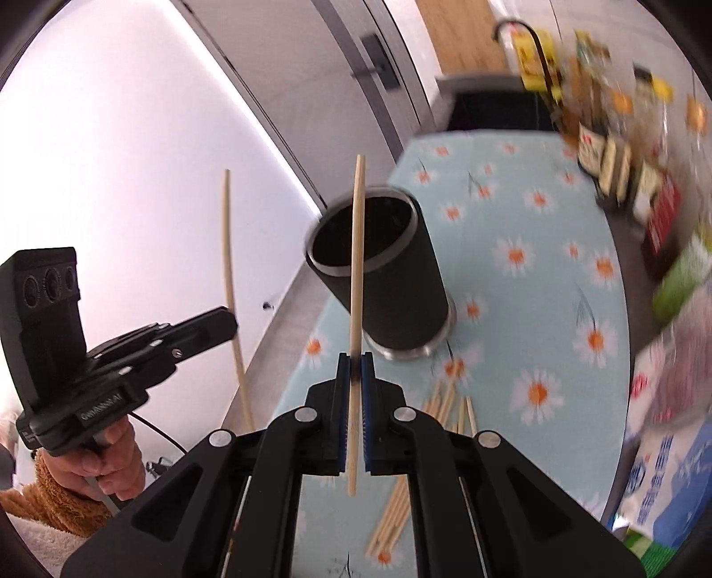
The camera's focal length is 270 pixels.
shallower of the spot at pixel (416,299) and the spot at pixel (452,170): the spot at pixel (416,299)
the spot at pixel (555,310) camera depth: 25.7 centimetres
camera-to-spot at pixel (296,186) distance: 169.7 centimetres
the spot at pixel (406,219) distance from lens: 23.5 centimetres
